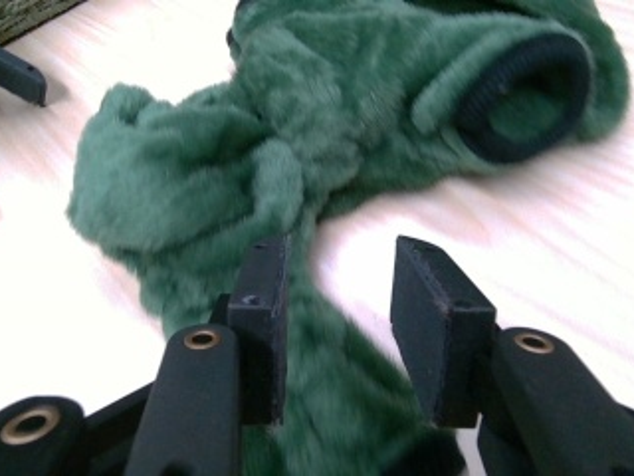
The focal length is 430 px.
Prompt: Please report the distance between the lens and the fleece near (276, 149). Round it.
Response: roughly 16 cm

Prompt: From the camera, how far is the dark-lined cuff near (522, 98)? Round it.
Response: roughly 16 cm

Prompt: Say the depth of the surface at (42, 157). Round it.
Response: roughly 23 cm

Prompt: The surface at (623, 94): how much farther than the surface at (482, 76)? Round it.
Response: roughly 3 cm

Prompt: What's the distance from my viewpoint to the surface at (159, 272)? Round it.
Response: roughly 15 cm

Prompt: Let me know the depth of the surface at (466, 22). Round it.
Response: roughly 15 cm

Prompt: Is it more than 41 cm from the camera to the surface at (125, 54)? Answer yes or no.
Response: no

